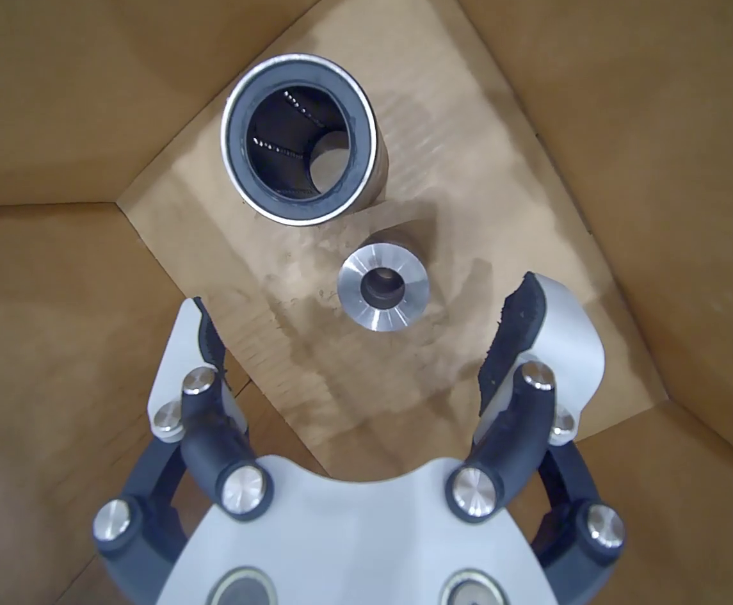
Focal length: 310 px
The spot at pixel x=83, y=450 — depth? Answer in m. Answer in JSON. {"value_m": 0.113}
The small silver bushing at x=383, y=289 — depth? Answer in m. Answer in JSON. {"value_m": 0.130}
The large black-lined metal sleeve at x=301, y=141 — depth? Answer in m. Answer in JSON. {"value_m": 0.133}
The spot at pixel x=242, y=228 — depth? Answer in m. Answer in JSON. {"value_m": 0.174}
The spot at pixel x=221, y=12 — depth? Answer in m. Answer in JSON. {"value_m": 0.108}
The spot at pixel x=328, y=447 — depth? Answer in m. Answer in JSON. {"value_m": 0.217}
